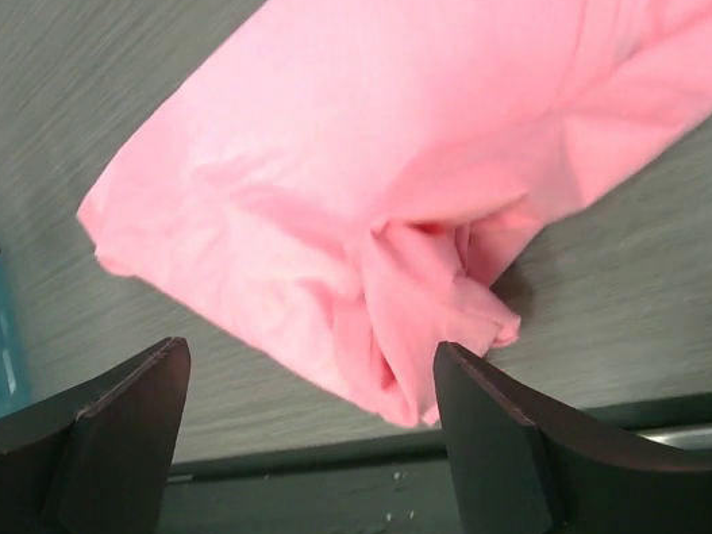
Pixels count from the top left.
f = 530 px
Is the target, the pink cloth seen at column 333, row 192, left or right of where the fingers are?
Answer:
For the pink cloth seen at column 333, row 192, it's right.
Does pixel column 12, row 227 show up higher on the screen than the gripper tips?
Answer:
Yes.
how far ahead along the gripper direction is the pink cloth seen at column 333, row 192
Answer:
Close to 20.4 centimeters.
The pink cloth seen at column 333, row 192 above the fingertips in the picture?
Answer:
Yes.
